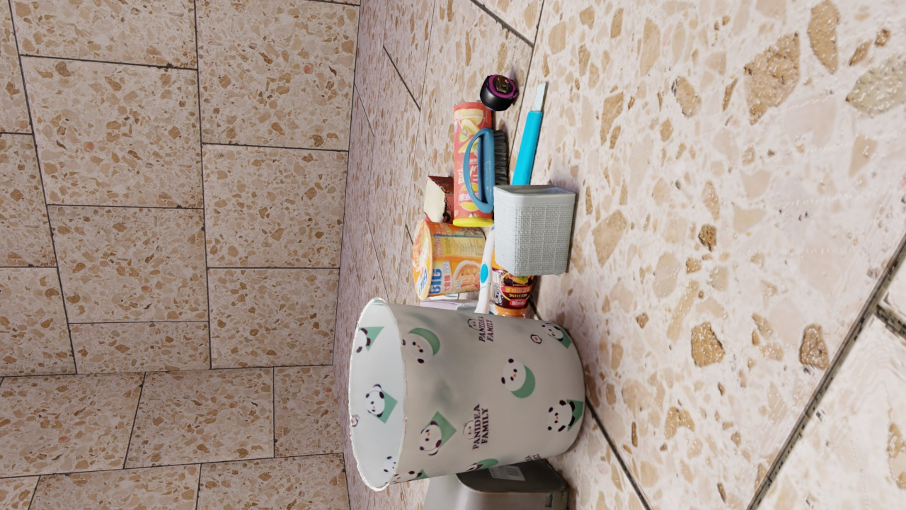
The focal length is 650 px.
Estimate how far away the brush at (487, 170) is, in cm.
107.9
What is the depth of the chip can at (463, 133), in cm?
114.4
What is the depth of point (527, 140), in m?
0.959
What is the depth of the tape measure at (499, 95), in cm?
104.1
